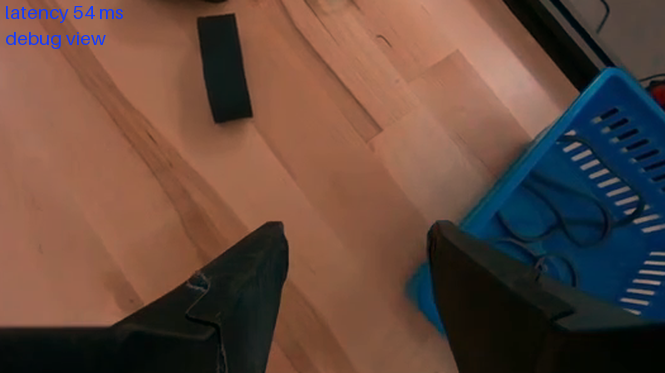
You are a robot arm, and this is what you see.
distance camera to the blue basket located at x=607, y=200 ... 238 millimeters
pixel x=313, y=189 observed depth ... 210 millimeters
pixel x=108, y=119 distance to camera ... 195 millimeters
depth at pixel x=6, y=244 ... 174 millimeters
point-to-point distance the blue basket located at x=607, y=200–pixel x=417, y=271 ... 124 millimeters
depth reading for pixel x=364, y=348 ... 198 millimeters
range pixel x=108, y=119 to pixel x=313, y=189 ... 105 millimeters
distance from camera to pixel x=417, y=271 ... 209 millimeters
